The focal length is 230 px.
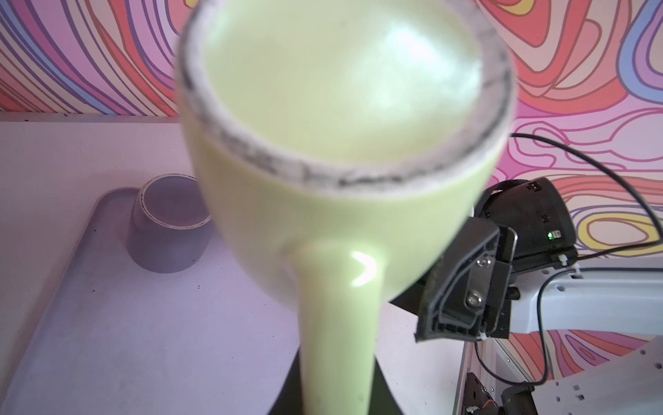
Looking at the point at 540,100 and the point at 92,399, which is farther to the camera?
the point at 540,100

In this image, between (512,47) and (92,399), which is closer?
(92,399)

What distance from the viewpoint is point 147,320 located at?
25.5 centimetres

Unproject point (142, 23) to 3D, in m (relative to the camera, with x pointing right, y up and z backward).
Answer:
(-0.281, 0.247, -0.339)

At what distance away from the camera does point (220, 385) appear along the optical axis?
25.9 cm

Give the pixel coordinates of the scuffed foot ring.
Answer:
(251, 150)

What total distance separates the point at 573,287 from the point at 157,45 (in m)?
0.62

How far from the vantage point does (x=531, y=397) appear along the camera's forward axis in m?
0.34

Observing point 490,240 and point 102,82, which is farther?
point 102,82

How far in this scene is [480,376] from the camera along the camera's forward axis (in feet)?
1.71

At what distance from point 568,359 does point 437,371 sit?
0.40m

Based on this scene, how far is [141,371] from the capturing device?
23.1 centimetres

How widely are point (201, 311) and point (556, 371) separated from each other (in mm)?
847

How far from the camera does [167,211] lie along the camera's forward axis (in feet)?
0.82

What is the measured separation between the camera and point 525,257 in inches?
8.16

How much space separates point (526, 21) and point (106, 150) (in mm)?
800

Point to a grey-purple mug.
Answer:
(168,230)

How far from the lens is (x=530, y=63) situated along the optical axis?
1.620 ft

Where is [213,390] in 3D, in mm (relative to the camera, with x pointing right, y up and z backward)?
(-132, -191, -253)
